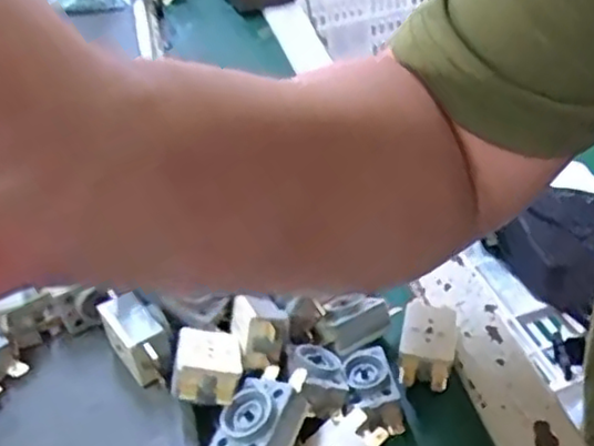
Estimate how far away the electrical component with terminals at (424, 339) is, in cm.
37.5
